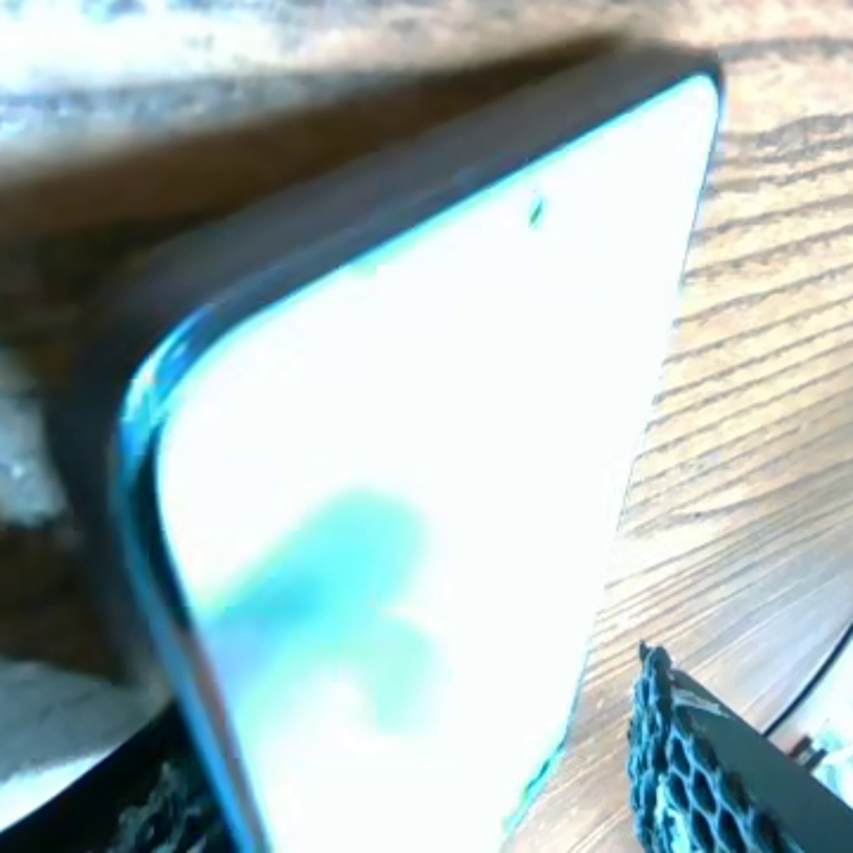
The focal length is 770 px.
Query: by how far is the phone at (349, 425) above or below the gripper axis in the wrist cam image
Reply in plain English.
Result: Offset is 4.4 centimeters up.
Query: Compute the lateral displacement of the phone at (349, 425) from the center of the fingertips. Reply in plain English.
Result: For the phone at (349, 425): 0.8 centimeters to the left.
